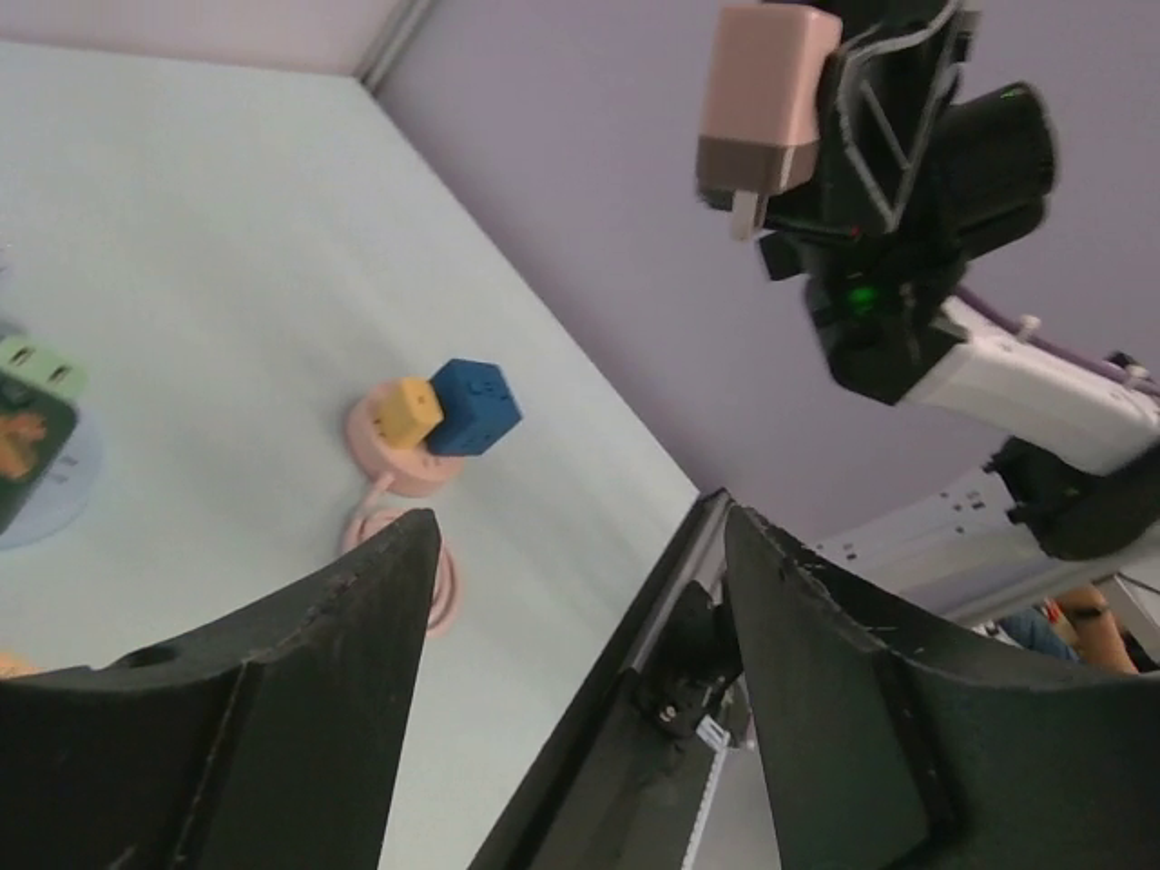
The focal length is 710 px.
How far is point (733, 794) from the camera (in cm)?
66.1
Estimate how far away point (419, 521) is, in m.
0.137
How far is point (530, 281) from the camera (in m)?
0.966
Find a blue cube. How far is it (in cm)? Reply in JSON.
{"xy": [481, 412], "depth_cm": 57.0}
